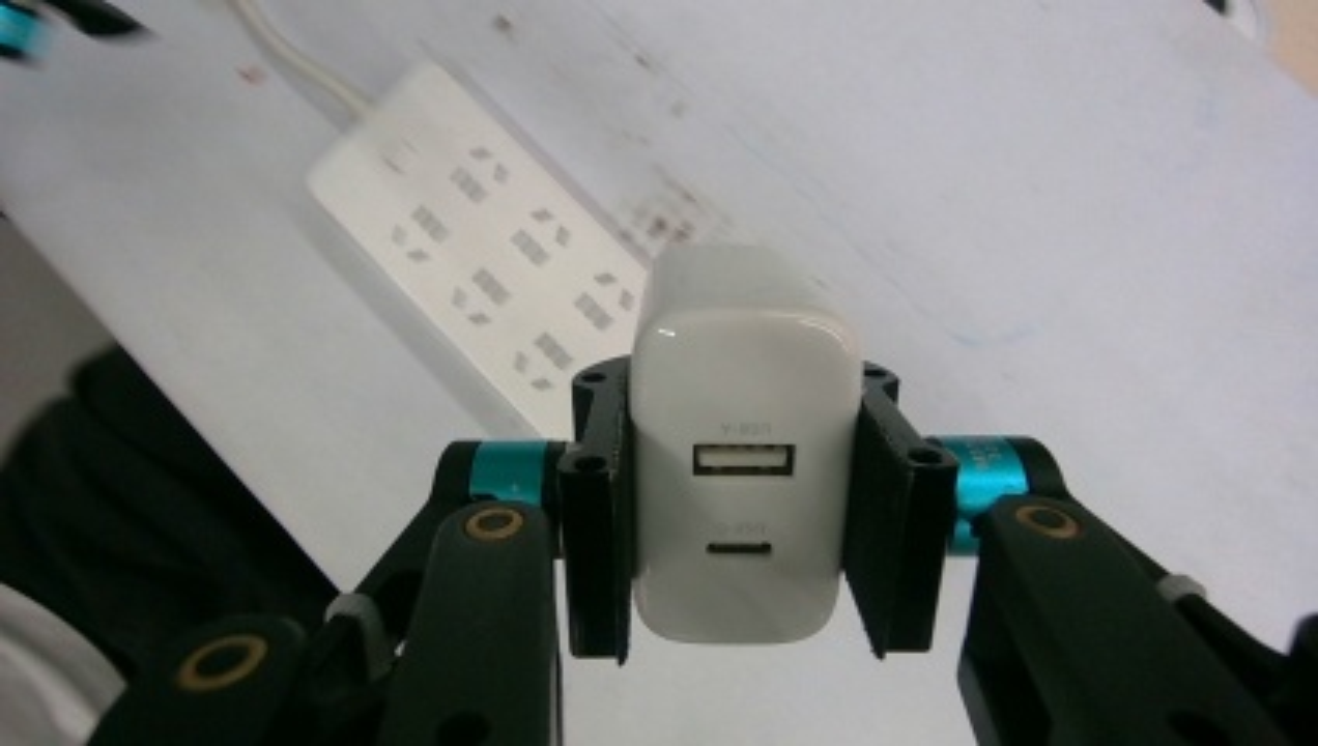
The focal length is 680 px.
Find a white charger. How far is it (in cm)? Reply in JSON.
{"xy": [747, 368], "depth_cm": 8.9}
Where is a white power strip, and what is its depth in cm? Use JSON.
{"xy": [458, 212], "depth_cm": 31.0}
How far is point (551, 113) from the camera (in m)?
0.340
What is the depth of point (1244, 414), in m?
0.309
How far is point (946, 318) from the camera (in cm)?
32.1
